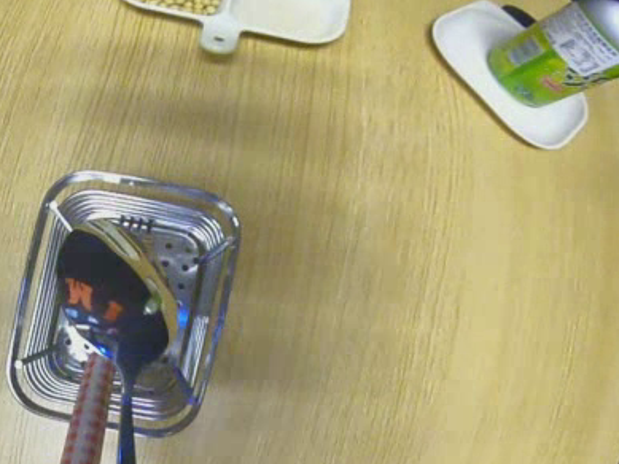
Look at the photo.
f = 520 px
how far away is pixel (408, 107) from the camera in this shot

34.3cm.

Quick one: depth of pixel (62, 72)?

28.7cm.

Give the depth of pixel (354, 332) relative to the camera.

29.6cm.

